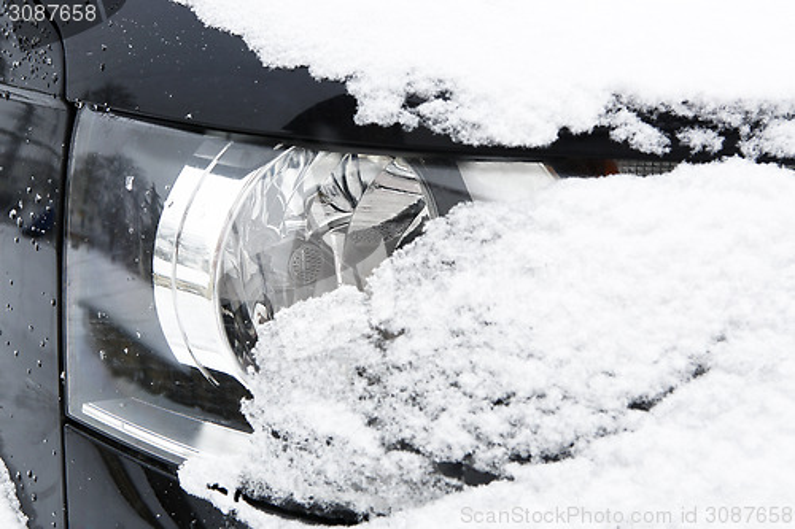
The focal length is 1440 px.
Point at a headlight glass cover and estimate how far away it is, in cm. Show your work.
Position in the image: (221, 261)
Endpoints: (69, 342), (541, 166)
Span in pixels = sqrt((541 - 69)**2 + (342 - 166)**2) = 504 px
Actual span ~ 40.0 cm
Depth = focal length * actual span / span in pixels = 1440 * 40.0 / 504 = 114.3 cm
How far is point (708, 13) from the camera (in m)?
1.144
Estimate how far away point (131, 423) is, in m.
1.211
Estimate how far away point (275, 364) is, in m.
1.126
